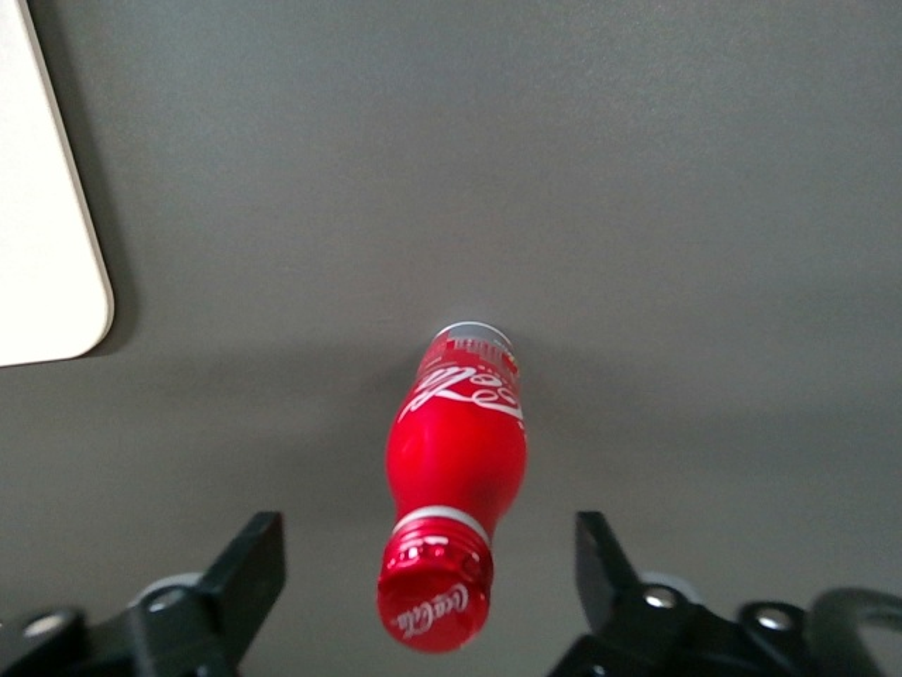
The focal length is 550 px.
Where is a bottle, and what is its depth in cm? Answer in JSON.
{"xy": [455, 452], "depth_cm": 16.7}
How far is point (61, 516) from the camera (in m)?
0.334
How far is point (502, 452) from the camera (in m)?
0.175
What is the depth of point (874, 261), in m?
0.277
